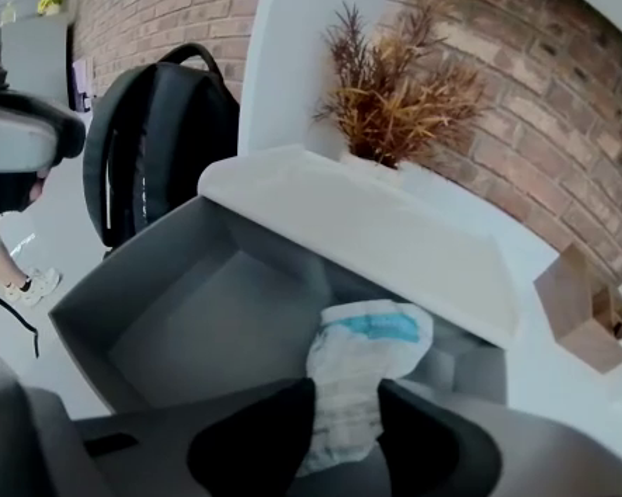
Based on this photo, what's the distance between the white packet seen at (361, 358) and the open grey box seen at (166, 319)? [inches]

About 5.3 in.

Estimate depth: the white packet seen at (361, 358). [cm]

About 9.7 cm.

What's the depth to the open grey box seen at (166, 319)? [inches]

About 5.3 in.

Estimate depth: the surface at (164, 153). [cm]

About 24.6 cm.

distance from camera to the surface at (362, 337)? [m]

About 0.105 m.

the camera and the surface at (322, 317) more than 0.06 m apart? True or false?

True.

